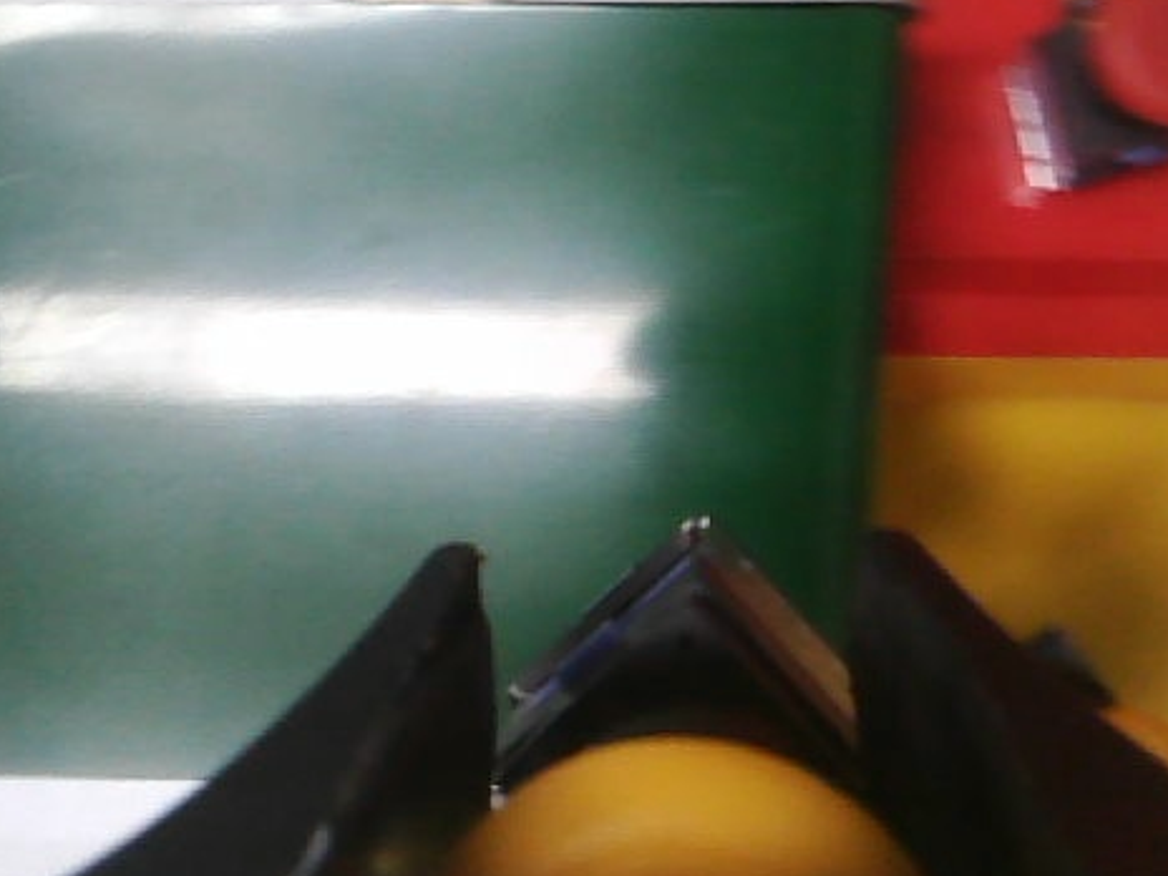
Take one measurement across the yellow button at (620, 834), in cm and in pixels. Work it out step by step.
Physical span ≈ 2.8 cm
Opposite edges: (474, 834), (887, 834)
Span in the image = 887 - 474 = 413 px
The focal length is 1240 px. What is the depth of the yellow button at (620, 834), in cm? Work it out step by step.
Depth = focal length × physical span / span in the image = 1240 × 2.8 / 413 = 8.4 cm
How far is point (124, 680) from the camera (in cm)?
23.9
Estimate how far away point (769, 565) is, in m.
0.234
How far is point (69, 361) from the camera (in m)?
0.241
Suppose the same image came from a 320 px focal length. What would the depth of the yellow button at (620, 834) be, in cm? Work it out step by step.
Depth = focal length × physical span / span in the image = 320 × 2.8 / 413 = 2.2 cm
